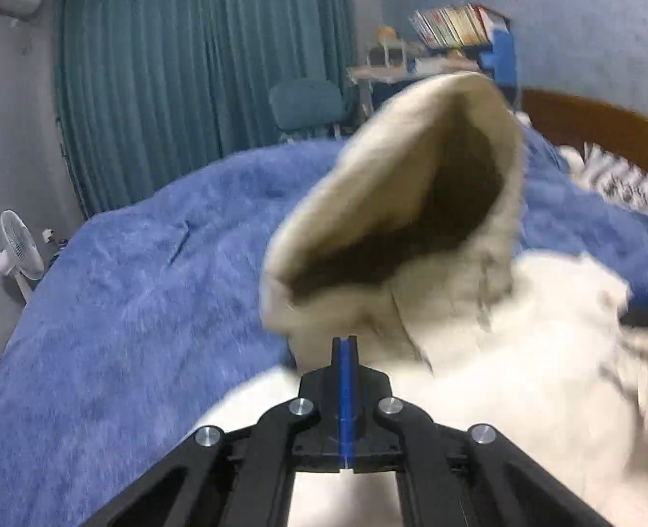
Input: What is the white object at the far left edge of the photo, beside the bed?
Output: A fan
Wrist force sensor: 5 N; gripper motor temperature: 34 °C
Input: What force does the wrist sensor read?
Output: 5 N
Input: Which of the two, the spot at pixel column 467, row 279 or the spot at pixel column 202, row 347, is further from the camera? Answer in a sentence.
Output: When the spot at pixel column 467, row 279 and the spot at pixel column 202, row 347 are compared by camera distance, the farther is the spot at pixel column 202, row 347.
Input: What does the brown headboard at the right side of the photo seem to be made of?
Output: Wood
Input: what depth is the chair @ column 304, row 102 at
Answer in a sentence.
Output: Looking through the camera, the chair @ column 304, row 102 is about 1178 millimeters away.
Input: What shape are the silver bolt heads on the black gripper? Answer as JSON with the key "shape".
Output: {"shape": "round"}
